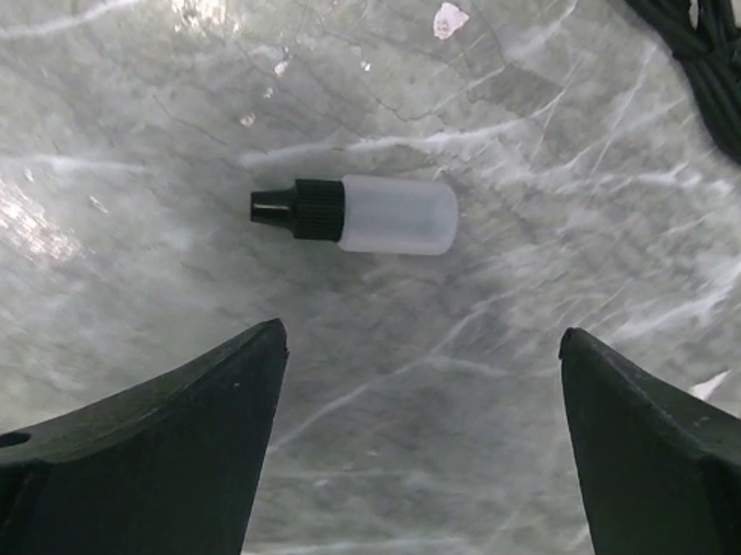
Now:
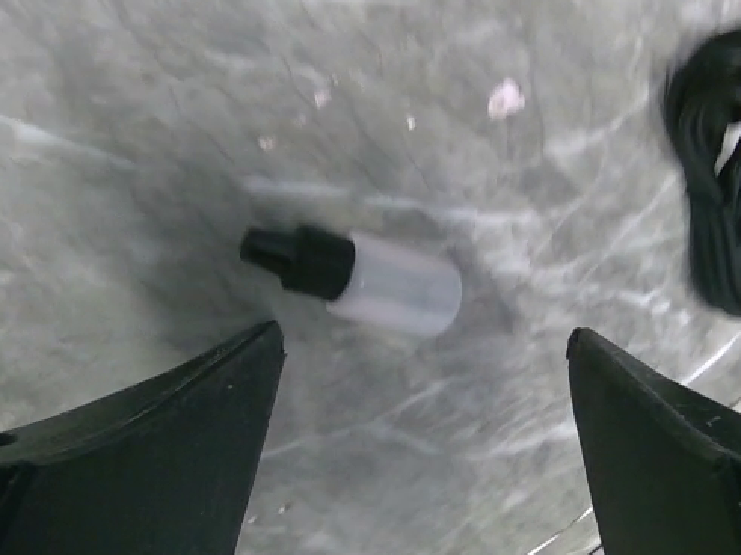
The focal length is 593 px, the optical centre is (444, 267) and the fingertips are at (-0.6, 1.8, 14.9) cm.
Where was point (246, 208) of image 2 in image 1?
[249, 181]
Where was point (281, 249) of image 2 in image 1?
[279, 203]
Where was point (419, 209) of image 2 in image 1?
[402, 144]
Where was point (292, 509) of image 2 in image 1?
[381, 450]
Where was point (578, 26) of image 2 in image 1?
out of view
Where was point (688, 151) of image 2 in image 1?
[653, 14]
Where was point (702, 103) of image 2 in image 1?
out of view
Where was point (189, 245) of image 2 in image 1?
[212, 224]
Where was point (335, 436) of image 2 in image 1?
[398, 374]
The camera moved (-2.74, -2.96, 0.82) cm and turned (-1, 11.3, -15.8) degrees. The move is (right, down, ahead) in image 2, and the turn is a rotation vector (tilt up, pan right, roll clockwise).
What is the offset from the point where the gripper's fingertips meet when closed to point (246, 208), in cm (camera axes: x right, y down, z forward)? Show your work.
Same point in image 1: (249, 181)
Lens distortion: small
Without the rotation = (249, 181) rotated by (1, -11.3, 15.8) degrees = (146, 91)
Disparity in y = 91 − 208 = -117 px
Pixels from centre = 91 − 267 = -176 px
Depth = (focal length × move down − pixels from centre × move ahead) ÷ disparity = (593 × (-2.96) − (-176) × 0.82) ÷ (-117) = (-1755.28 − (-144.32)) ÷ (-117) = -1610.96 ÷ (-117) = 13.8 cm
Right of the camera = (x − centre x) × depth ÷ focal length = (246 − 444) × 13.8 ÷ 593 = -4.6 cm
Down from the camera = (y − centre y) × depth ÷ focal length = (208 − 267) × 13.8 ÷ 593 = -1.4 cm
From the fingertips = (right, down, depth) − fingertips = (-4.6, -1.4, 13.8) − (-0.6, 1.8, 14.9) = (-4.0, -3.2, -1.1) cm
Between the fingers? no
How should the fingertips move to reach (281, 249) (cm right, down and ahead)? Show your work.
Same point in image 1: (279, 203)
Lens distortion: small
Without the rotation = (279, 203) rotated by (1, -11.3, 15.8) degrees = (173, 125)
Disparity in y = 125 − 249 = -124 px
Pixels from centre = 125 − 267 = -142 px
Depth = (focal length × move down − pixels from centre × move ahead) ÷ disparity = (593 × (-2.96) − (-142) × 0.82) ÷ (-124) = (-1755.28 − (-116.44)) ÷ (-124) = -1638.84 ÷ (-124) = 13.2 cm
Right of the camera = (x − centre x) × depth ÷ focal length = (281 − 444) × 13.2 ÷ 593 = -3.6 cm
Down from the camera = (y − centre y) × depth ÷ focal length = (249 − 267) × 13.2 ÷ 593 = -0.4 cm
From the fingertips = (right, down, depth) − fingertips = (-3.6, -0.4, 13.2) − (-0.6, 1.8, 14.9) = (-3.0, -2.2, -1.7) cm
Between the fingers? no
